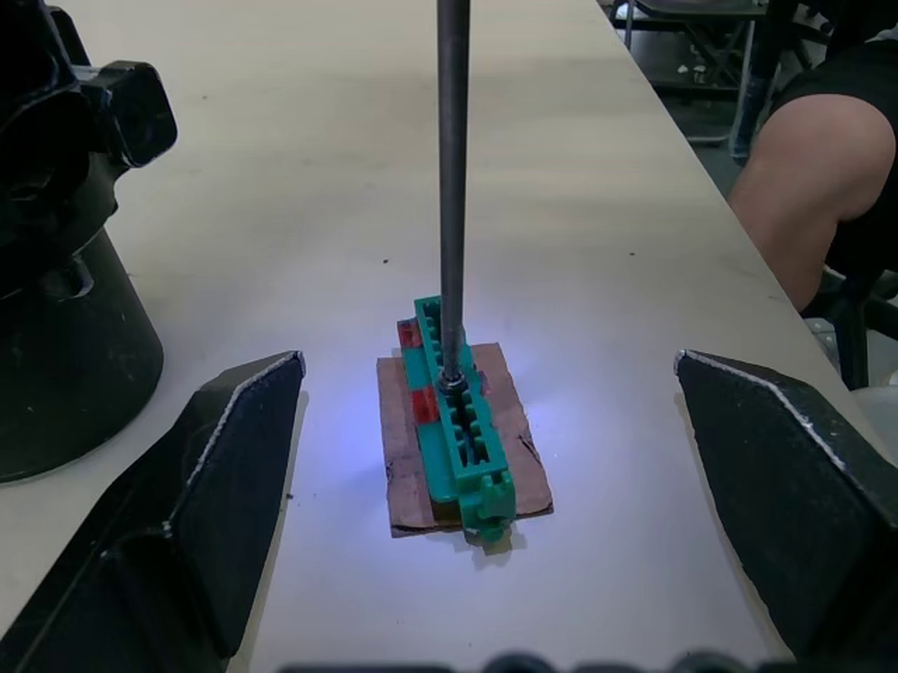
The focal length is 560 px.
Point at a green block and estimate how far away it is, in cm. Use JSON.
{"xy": [466, 466], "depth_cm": 8.3}
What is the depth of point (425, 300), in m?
0.11
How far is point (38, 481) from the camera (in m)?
0.10
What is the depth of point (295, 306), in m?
0.13
